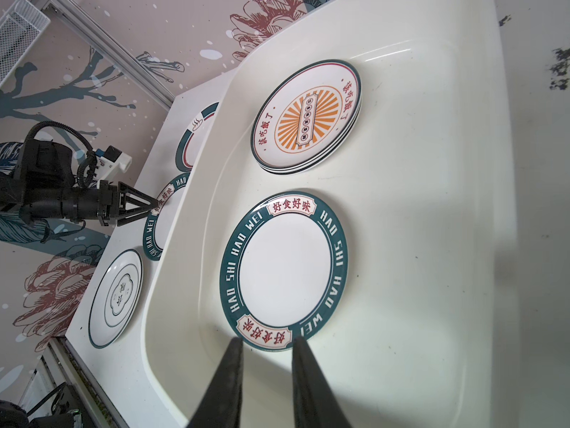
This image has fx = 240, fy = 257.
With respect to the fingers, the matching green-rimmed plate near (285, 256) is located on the right.
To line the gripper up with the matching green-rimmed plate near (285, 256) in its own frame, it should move 2.6 centimetres to the right and 9.5 centimetres down.
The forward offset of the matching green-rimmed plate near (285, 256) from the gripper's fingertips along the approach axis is 18.1 centimetres.
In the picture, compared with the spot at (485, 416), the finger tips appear higher.
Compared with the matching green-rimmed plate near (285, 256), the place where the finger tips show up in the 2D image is lower.
